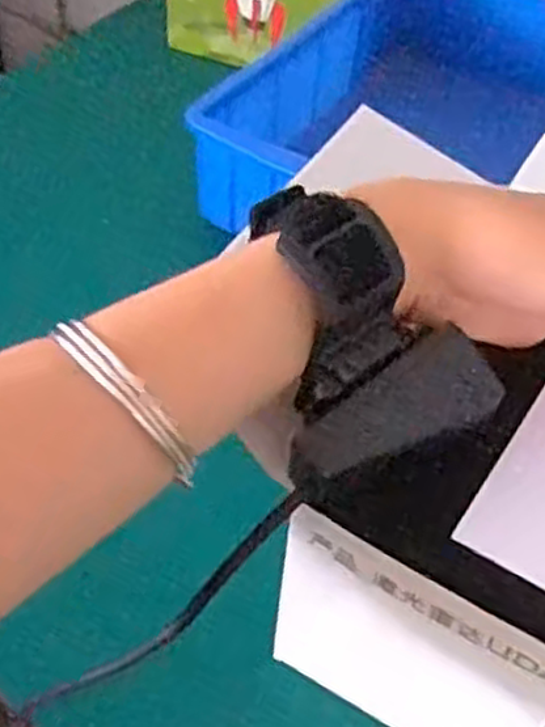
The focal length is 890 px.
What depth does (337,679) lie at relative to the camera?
38.1 cm

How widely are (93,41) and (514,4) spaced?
34.5cm

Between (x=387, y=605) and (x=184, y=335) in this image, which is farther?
(x=387, y=605)

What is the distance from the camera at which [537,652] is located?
0.951ft

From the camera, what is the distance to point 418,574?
0.972ft

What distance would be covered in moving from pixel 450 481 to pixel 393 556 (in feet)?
0.102

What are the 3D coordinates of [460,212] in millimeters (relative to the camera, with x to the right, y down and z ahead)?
(60, -49, 301)

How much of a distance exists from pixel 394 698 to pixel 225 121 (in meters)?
0.361

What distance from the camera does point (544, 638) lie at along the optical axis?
29.6 cm

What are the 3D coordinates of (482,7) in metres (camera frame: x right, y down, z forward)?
(0.149, -0.258, 0.664)

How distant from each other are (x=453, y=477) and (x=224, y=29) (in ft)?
1.748

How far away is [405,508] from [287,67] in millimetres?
397

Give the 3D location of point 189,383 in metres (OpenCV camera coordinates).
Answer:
(-0.027, 0.006, 0.276)

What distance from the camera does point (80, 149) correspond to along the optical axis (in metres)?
0.779

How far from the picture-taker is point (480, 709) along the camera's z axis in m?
0.339

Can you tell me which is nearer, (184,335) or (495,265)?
(184,335)

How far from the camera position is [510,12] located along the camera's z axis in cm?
66.4

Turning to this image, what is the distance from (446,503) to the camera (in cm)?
30.1

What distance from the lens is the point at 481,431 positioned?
306 mm

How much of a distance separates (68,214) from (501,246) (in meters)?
0.554
